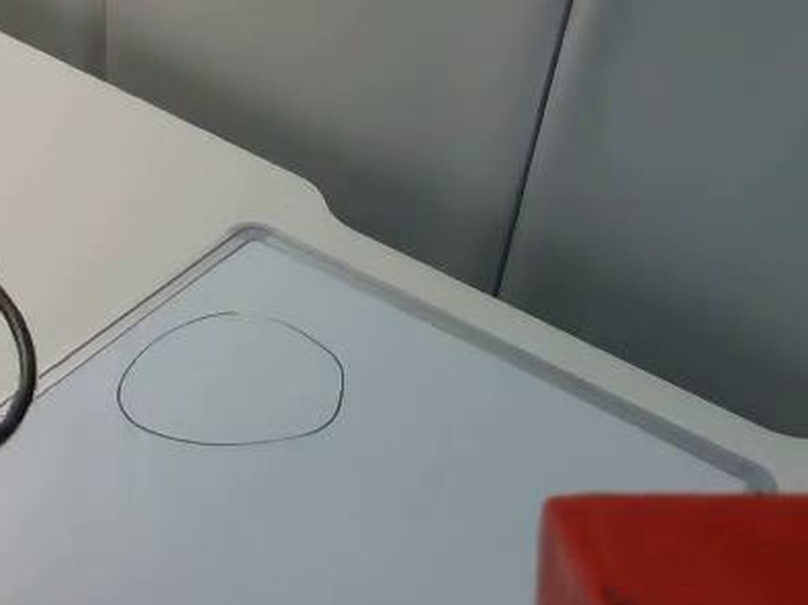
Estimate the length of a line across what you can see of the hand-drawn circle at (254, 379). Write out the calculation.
Physical size ≈ 13.3 cm
Opposite edges: (121, 379), (342, 379)
Size in the image = 342 - 121 = 221 px
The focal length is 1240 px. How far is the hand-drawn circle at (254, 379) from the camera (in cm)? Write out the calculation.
Depth = focal length * physical size / size in the image = 1240 * 13.3 / 221 = 74.6 cm
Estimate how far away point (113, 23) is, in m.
1.04
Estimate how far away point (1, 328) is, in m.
0.77
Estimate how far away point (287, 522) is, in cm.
67.1
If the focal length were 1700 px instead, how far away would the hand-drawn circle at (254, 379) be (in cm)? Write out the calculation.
Depth = focal length * physical size / size in the image = 1700 * 13.3 / 221 = 102.3 cm
